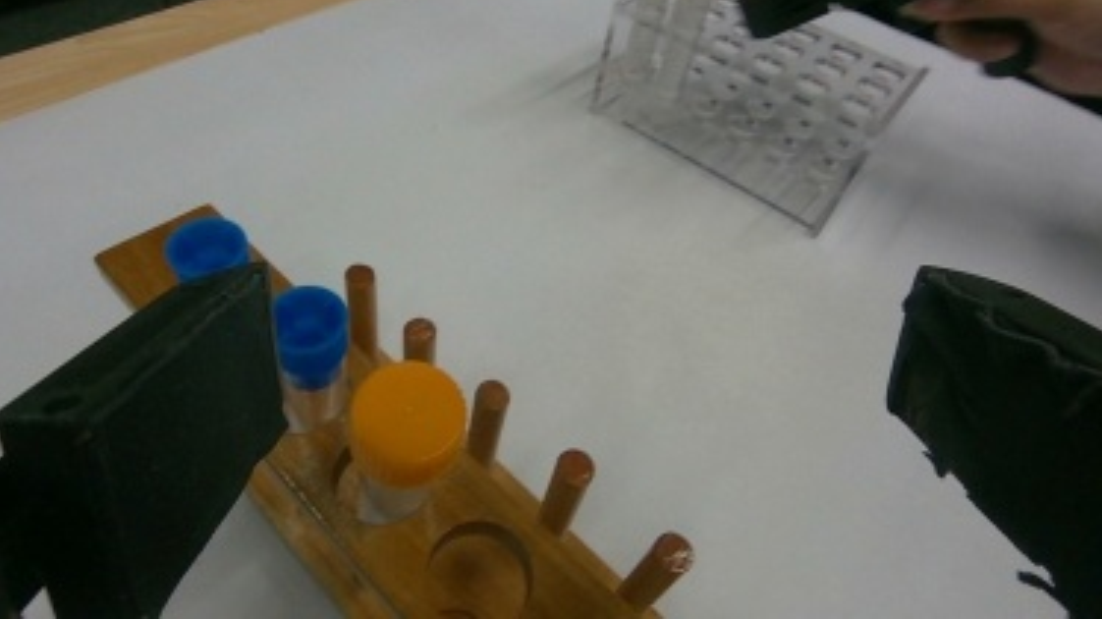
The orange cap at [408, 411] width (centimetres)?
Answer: 2.0 centimetres.
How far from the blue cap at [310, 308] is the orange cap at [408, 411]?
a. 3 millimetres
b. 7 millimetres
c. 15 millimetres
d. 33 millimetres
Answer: d
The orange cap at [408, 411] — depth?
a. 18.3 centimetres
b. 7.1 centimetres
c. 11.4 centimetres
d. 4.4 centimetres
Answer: c
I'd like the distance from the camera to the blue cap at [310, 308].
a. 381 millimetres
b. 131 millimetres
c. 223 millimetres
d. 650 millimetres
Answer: b
